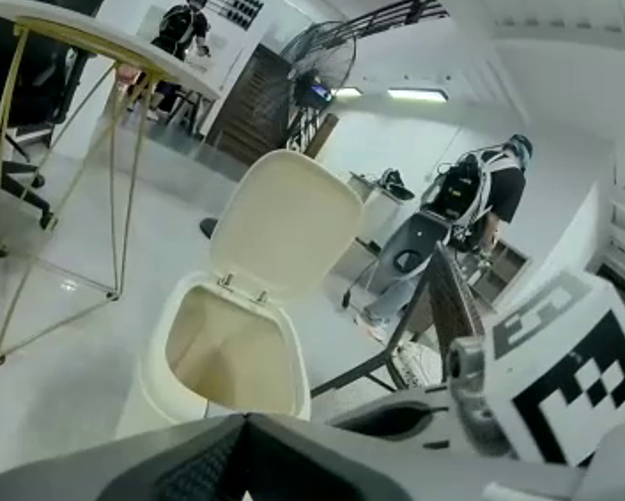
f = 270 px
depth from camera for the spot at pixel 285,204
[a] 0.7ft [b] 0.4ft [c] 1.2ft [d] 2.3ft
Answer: c
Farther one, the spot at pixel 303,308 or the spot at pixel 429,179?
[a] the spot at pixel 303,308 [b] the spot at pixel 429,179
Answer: b
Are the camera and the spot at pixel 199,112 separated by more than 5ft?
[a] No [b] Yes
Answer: b
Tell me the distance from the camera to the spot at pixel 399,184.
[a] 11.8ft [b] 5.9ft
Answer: a
